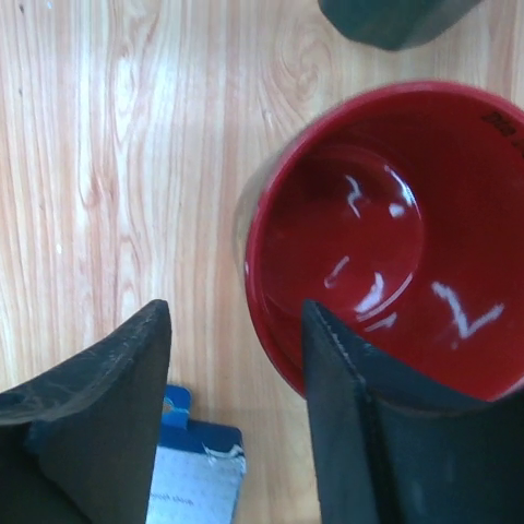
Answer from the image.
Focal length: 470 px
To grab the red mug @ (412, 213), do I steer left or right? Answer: right
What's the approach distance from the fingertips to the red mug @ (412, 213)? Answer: around 7.6 centimetres
